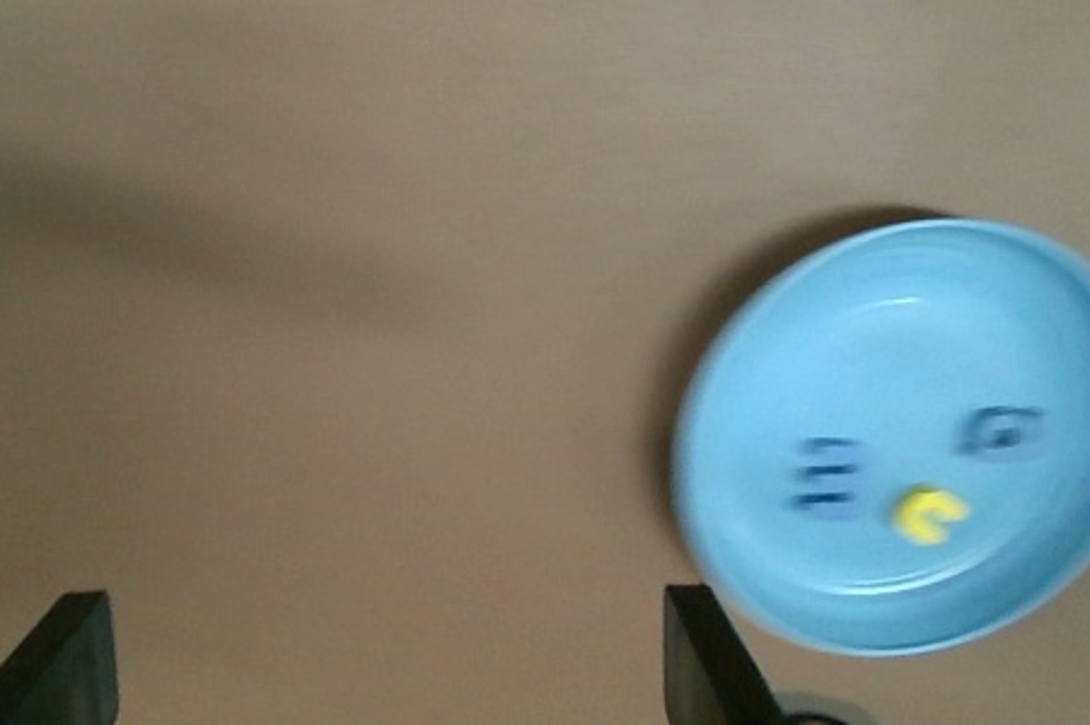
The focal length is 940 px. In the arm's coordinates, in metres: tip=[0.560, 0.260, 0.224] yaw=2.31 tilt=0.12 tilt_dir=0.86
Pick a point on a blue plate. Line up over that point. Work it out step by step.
Blue plate: at (914, 436)
Spot straight below the gripper: (411, 275)
Offset right in the image: about 0.217 m
Offset up in the image: about -0.076 m
Image right, in the arm's axes = (cos(yaw), sin(yaw)) = (cos(2.31), sin(2.31)) = (-0.674, 0.739)
Image up, in the arm's axes = (-sin(yaw), cos(yaw)) = (-0.739, -0.674)
Move = offset right * image right + offset up * image up = 0.217 * (-0.674, 0.739) + (-0.076) * (-0.739, -0.674) = (-0.090, 0.212) m
Target = tip + move = (0.560, 0.260) + (-0.090, 0.212) = (0.470, 0.472) m
Distance to move = sqrt((-0.090)^2 + 0.212^2) = 0.230 m
Lined up before moving (within 0.02 m)? 0.230 >= 0.02, so no
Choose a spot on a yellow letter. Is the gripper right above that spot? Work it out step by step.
Yellow letter: at (929, 515)
Spot straight below the gripper: (411, 275)
Offset right in the image: about 0.226 m
Offset up in the image: about -0.113 m
Image right, in the arm's axes = (cos(yaw), sin(yaw)) = (cos(2.31), sin(2.31)) = (-0.674, 0.739)
Image up, in the arm's axes = (-sin(yaw), cos(yaw)) = (-0.739, -0.674)
Move = offset right * image right + offset up * image up = 0.226 * (-0.674, 0.739) + (-0.113) * (-0.739, -0.674) = (-0.069, 0.243) m
Target = tip + move = (0.560, 0.260) + (-0.069, 0.243) = (0.491, 0.503) m
Distance to move = sqrt((-0.069)^2 + 0.243^2) = 0.253 m
Lined up (within 0.02 m)? 0.253 >= 0.02, so no
